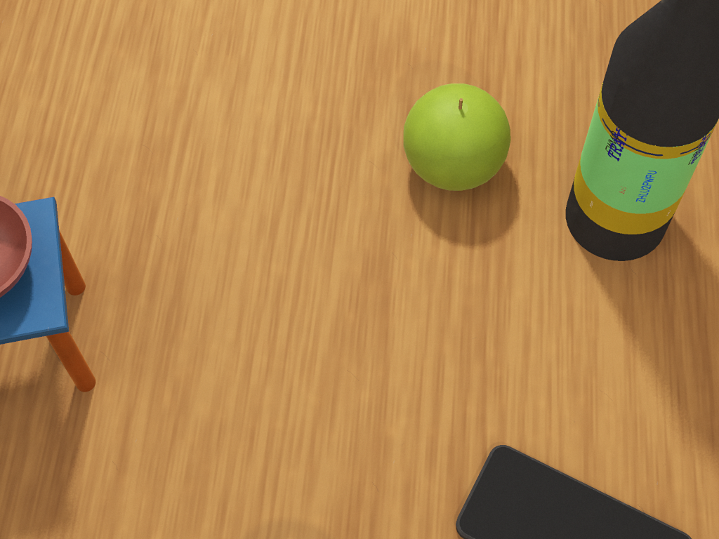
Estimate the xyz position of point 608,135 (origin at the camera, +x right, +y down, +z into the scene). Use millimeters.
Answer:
(160, -86, 729)

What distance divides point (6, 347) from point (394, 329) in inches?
10.91

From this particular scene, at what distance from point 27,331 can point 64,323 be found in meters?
0.022

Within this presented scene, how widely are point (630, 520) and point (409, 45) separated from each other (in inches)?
16.59

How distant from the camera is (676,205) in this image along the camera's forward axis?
0.796 m

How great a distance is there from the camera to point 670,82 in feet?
2.180

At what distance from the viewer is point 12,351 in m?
0.809

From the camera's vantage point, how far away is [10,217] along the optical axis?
0.716m

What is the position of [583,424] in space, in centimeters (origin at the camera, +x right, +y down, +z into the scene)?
(15.4, 10.7, 78.1)

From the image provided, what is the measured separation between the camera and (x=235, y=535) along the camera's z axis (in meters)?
0.747

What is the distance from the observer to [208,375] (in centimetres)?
80.0

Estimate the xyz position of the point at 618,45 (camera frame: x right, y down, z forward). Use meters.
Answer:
(0.158, -0.137, 0.692)

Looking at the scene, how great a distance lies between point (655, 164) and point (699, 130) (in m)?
0.039

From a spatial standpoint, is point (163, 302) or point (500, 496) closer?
point (500, 496)

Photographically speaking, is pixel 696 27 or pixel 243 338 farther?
pixel 243 338

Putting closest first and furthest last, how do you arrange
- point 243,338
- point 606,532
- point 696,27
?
1. point 696,27
2. point 606,532
3. point 243,338

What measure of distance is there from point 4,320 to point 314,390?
216 millimetres

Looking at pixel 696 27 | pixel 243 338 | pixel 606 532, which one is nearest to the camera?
pixel 696 27

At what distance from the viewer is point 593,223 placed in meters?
0.812

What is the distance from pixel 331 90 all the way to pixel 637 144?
0.290 m

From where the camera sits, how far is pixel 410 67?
925mm

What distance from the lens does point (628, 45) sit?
0.680m
